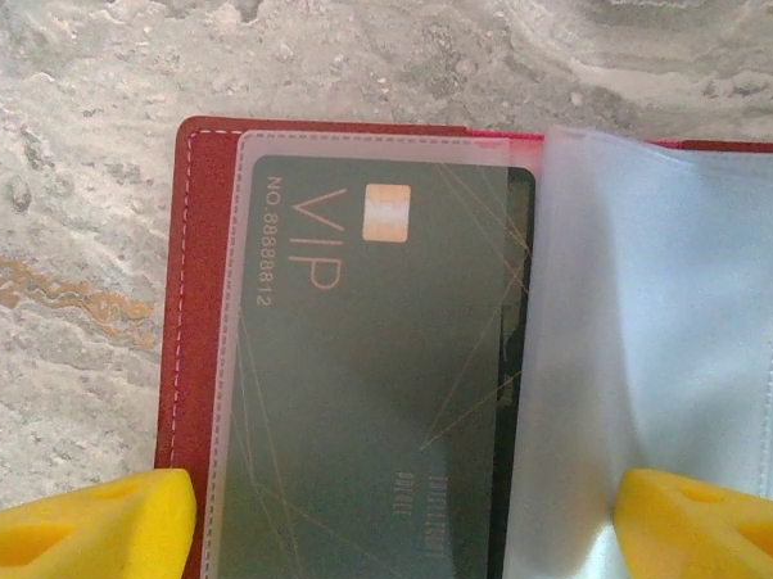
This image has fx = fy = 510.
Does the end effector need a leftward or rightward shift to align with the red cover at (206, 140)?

left

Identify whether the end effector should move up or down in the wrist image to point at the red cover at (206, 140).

up

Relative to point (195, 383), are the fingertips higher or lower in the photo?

lower

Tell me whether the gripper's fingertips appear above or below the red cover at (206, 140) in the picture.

below

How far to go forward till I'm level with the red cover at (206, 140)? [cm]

around 4.2cm

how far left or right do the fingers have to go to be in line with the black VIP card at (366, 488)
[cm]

0.7cm left

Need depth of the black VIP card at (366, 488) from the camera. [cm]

around 9.5cm

